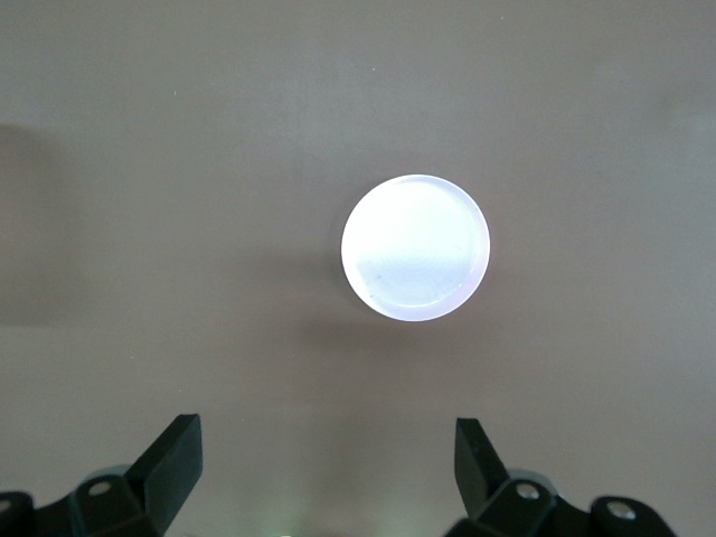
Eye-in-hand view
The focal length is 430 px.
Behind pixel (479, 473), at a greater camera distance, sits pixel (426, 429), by 49 cm.
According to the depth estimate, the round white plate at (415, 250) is 55 cm from the camera.
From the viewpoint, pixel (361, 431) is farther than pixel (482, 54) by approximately 10 cm.
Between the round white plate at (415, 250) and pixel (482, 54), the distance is 24 cm.
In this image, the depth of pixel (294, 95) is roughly 51 cm.
